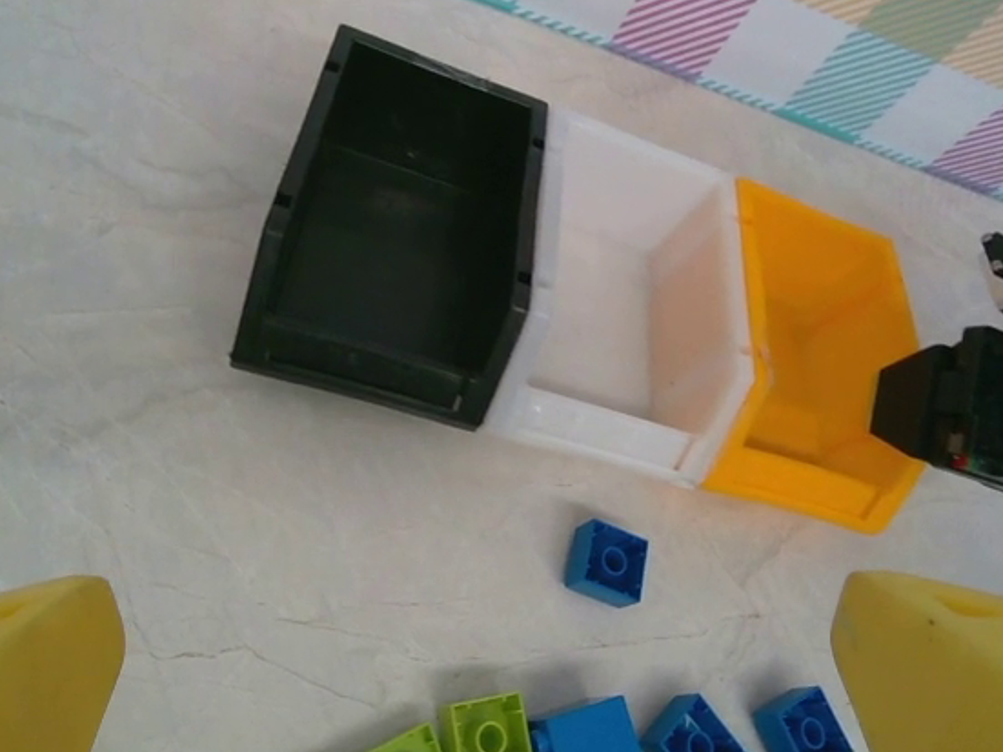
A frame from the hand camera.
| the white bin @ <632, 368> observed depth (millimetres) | 430 |
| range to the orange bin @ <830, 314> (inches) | 18.7 |
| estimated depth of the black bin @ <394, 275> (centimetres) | 39.0 |
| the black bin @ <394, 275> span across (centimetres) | 11.8 |
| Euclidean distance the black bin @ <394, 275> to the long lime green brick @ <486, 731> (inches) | 8.8 |
